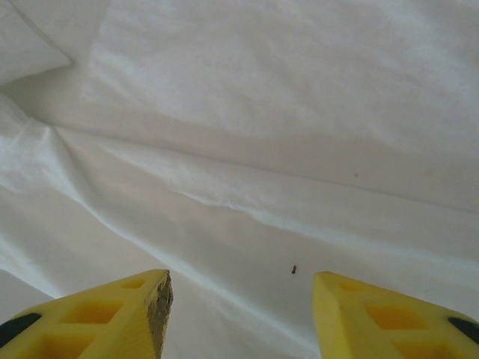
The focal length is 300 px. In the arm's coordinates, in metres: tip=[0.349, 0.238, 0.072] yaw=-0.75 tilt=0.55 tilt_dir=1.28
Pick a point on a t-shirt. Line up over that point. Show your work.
T-shirt: at (284, 112)
Where the gripper would land: (270, 250)
Gap right in the image ~ 0.007 m
Gap up in the image ~ 0.068 m
Image right, in the arm's axes = (cos(yaw), sin(yaw)) = (cos(-0.75), sin(-0.75)) = (0.732, -0.682)
Image up, in the arm's axes = (-sin(yaw), cos(yaw)) = (0.682, 0.732)
Move = gap right * image right + gap up * image up = 0.007 * (0.732, -0.682) + 0.068 * (0.682, 0.732) = (0.052, 0.045) m
New position = tip + move = (0.349, 0.238) + (0.052, 0.045) = (0.401, 0.283) m
Distance to move = sqrt(0.052**2 + 0.045**2) = 0.069 m
Lined up before moving (within 0.02 m)? 0.069 >= 0.02, so no
